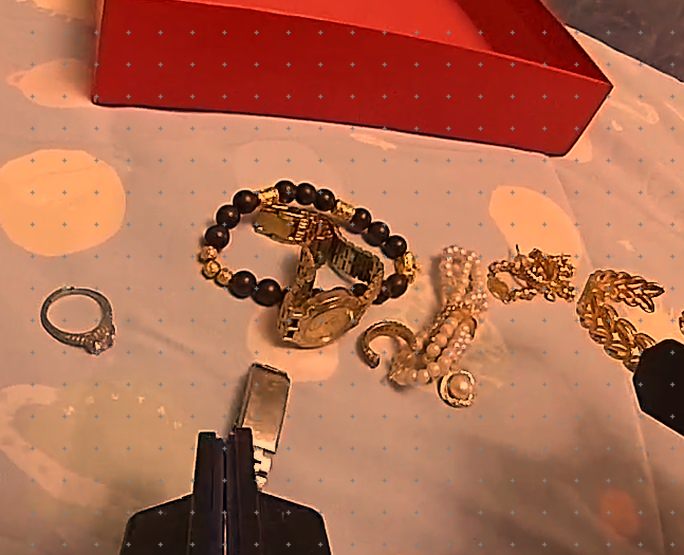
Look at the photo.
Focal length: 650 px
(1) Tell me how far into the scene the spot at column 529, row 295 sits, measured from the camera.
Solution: around 25.0 centimeters
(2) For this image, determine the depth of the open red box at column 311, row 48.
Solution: around 23.8 centimeters
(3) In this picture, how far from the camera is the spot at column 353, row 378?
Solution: around 19.8 centimeters
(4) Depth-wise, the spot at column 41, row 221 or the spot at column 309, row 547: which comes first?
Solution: the spot at column 309, row 547
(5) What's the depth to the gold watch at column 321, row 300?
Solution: around 18.9 centimeters
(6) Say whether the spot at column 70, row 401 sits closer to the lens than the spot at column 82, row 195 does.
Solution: yep
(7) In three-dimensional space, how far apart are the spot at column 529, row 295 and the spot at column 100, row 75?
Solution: around 18.3 centimeters
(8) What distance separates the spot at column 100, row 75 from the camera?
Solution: around 22.3 centimeters
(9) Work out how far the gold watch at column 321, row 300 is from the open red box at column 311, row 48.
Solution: around 10.5 centimeters
